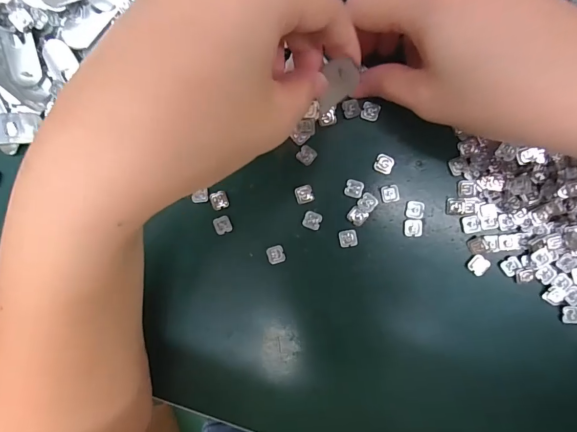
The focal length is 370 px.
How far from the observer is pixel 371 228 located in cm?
22.2

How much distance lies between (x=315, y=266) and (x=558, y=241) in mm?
140

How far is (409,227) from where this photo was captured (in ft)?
0.723

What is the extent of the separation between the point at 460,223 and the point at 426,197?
0.025m

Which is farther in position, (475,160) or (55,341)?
(475,160)

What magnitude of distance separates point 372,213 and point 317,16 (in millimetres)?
118

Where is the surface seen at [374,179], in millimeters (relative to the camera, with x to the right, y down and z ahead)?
(52, -22, 221)

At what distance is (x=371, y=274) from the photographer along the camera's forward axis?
22.4 cm

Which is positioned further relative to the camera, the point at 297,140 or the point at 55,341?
the point at 297,140

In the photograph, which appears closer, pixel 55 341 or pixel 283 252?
pixel 55 341

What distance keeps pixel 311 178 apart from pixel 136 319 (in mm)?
123

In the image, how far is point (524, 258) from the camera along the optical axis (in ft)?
0.710

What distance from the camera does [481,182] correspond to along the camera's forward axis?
0.705ft

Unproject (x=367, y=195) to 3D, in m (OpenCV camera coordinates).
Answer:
(0.047, -0.012, 0.221)

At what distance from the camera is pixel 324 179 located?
8.76 inches

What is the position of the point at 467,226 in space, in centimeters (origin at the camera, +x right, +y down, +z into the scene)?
(10.6, 0.7, 21.8)

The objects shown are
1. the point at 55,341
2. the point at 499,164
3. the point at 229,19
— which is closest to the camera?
the point at 229,19

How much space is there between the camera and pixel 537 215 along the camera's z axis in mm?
212

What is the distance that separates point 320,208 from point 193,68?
132 millimetres

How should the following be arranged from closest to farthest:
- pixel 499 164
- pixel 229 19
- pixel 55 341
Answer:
pixel 229 19
pixel 55 341
pixel 499 164

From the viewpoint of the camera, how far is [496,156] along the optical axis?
0.698ft

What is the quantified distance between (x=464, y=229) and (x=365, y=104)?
3.73 inches

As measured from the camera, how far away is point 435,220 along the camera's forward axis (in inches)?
8.68
